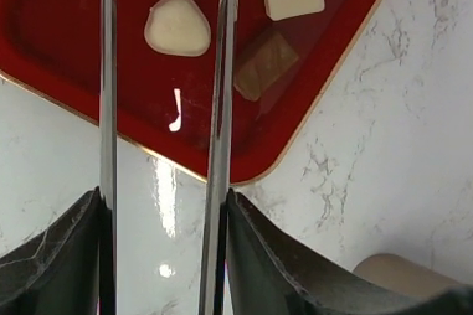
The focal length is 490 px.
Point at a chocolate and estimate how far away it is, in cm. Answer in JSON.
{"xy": [266, 66], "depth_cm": 24.2}
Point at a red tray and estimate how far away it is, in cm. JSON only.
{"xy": [60, 36], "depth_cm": 24.3}
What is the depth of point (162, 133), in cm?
25.9
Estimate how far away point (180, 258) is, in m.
0.284
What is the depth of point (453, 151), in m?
0.285
